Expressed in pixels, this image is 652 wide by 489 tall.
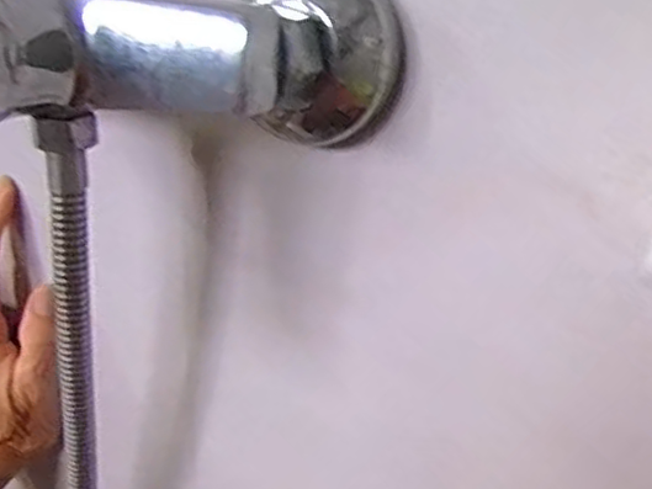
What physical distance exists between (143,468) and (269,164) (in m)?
0.184

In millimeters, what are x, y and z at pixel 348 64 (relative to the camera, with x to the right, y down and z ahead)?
(7, -61, 275)

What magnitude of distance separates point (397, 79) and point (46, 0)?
0.121m

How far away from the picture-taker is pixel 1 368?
0.391 m

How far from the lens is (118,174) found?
0.376 metres

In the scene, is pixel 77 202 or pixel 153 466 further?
pixel 153 466

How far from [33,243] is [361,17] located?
23.7 centimetres

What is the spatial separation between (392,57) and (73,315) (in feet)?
0.522

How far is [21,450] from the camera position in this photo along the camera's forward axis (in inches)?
15.93

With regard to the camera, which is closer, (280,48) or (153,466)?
(280,48)

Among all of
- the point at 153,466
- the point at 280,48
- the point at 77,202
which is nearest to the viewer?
the point at 280,48

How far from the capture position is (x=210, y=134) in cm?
32.4

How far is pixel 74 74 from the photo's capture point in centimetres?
25.5

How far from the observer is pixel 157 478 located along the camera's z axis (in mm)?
397

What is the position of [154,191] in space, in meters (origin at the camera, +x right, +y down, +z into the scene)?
(-0.079, -0.025, 0.371)

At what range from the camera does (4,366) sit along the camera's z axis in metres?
0.391

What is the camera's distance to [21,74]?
0.244 m

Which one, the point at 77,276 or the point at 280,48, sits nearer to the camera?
the point at 280,48

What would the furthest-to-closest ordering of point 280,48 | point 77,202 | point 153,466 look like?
point 153,466
point 77,202
point 280,48

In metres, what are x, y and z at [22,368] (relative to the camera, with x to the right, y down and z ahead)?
(-0.148, 0.061, 0.387)

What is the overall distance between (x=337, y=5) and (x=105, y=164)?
0.151 m

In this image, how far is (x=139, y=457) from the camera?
40.1 cm

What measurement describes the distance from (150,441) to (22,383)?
69 millimetres
